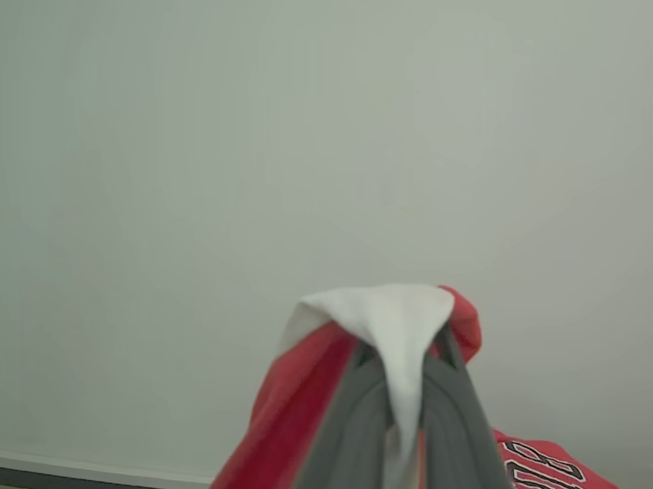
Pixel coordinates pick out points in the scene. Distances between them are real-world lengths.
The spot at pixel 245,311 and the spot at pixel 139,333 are 17.5 centimeters apart.
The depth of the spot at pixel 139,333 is 72.6 centimeters.
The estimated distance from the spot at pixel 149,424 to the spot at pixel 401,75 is 68.9 centimeters.
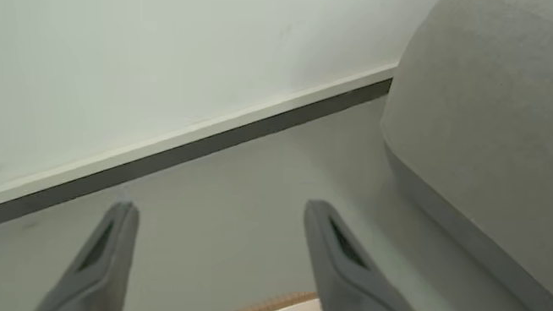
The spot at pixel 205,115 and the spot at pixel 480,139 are 40.5 centimeters apart.
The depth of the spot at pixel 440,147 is 52.6 centimeters.
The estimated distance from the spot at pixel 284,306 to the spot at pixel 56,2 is 43.8 centimeters.
